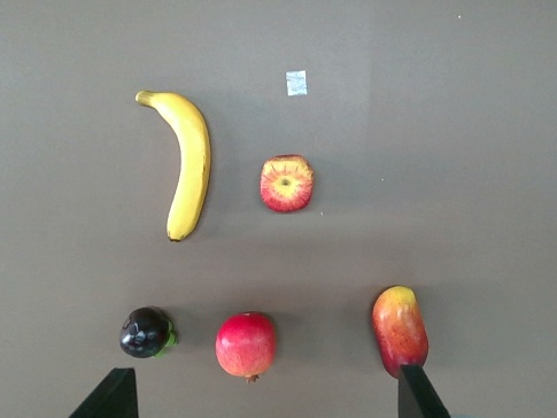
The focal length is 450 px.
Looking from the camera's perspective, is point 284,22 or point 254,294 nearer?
point 284,22

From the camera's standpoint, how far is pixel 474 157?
55.7cm

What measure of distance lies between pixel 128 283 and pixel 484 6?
1.897 feet

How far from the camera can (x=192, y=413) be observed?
63.2 centimetres

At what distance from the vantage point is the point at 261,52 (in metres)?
0.55

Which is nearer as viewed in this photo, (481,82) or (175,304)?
(481,82)

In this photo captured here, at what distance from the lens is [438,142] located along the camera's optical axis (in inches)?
21.96

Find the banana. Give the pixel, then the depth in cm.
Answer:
[187,164], 54.3 cm

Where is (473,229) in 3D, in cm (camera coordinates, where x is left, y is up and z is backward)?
(-25.6, -2.6, -57.0)

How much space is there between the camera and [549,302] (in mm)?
579

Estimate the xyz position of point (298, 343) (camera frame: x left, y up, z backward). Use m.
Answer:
(-0.027, -0.184, -0.607)

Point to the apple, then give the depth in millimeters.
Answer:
[287,184], 516 millimeters

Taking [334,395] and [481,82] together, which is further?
[334,395]

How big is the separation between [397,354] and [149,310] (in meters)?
0.32

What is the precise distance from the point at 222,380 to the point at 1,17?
1.803 feet

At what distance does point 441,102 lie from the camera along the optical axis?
550 mm

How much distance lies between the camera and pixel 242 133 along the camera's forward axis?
0.57 m

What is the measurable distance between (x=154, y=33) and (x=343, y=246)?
1.182ft

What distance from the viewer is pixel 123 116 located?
0.58 meters
